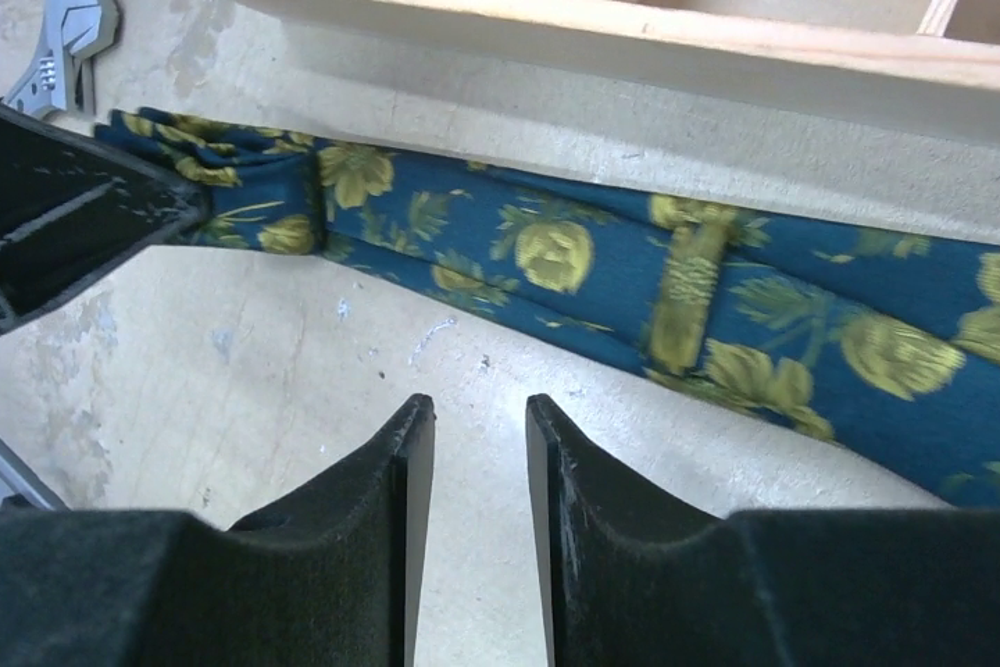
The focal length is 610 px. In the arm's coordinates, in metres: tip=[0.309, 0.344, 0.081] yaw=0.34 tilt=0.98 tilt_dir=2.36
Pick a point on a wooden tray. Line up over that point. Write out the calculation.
Wooden tray: pixel (942, 68)
Going straight down, the gripper lands at: (581, 381)
Error right in the picture ≈ 0.092 m
Error up in the picture ≈ 0.064 m
Picture right, in the arm's axes = (cos(yaw), sin(yaw)) = (cos(0.34), sin(0.34)) = (0.943, 0.333)
Picture up, in the arm's axes = (-sin(yaw), cos(yaw)) = (-0.333, 0.943)
Move = error right · picture right + error up · picture up = 0.092 · (0.943, 0.333) + 0.064 · (-0.333, 0.943) = (0.065, 0.091) m
Goal = tip + move = (0.309, 0.344) + (0.065, 0.091) = (0.374, 0.435) m
Length of the move = √(0.065² + 0.091²) = 0.112 m
Lined up already (within 0.02 m)? 0.112 ≥ 0.02, so no
